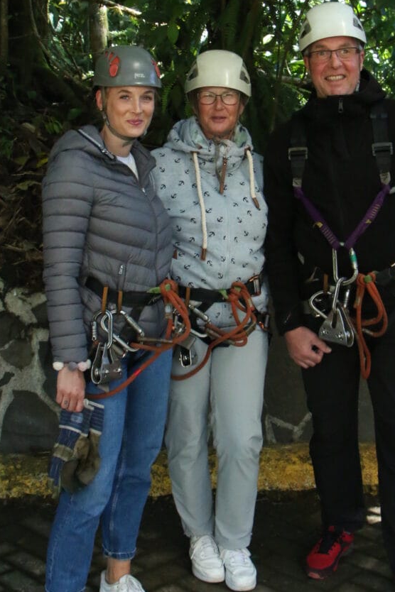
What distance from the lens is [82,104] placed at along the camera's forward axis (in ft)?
18.7

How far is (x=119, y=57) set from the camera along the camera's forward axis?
3275 mm

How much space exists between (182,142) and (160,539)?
173 centimetres

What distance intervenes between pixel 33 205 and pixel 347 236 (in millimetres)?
2073

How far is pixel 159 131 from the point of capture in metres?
5.39

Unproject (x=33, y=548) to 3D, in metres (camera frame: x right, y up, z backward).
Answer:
(-0.68, -1.05, -4.10)

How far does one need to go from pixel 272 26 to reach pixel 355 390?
2.05m

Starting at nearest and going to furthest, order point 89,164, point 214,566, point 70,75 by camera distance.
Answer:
point 89,164 < point 214,566 < point 70,75

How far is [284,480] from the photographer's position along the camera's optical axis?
4.76 metres

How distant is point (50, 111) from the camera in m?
5.63

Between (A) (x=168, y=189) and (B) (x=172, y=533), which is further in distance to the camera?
(B) (x=172, y=533)

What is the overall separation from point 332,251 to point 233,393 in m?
0.66

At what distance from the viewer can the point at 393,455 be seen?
3.67 meters

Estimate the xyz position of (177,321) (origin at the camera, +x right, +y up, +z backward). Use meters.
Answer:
(-0.07, -0.09, -3.56)

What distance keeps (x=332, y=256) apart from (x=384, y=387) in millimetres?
525

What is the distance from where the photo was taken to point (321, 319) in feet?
12.1

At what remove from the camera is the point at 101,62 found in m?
3.34

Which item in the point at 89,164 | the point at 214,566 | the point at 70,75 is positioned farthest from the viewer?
the point at 70,75

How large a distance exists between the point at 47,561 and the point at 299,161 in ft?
5.51

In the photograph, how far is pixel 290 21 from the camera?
499 centimetres

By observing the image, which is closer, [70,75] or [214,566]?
[214,566]

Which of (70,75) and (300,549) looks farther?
(70,75)

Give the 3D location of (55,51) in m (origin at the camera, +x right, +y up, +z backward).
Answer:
(-0.90, 1.55, -6.13)
